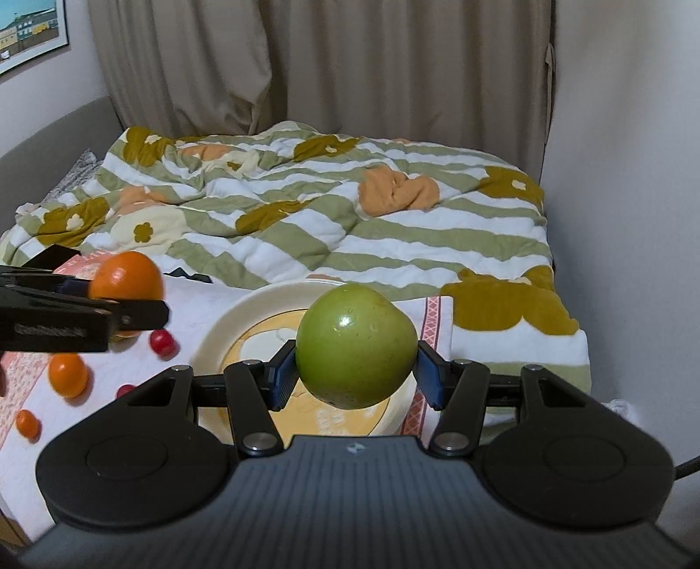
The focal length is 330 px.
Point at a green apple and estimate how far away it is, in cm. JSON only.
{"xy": [355, 342], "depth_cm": 11.6}
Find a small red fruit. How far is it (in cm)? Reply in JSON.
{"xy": [161, 340], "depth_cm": 30.0}
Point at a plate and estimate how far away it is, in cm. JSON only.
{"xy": [256, 327], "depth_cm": 32.7}
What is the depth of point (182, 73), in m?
1.136
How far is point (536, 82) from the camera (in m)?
0.908
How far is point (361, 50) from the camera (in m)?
1.076
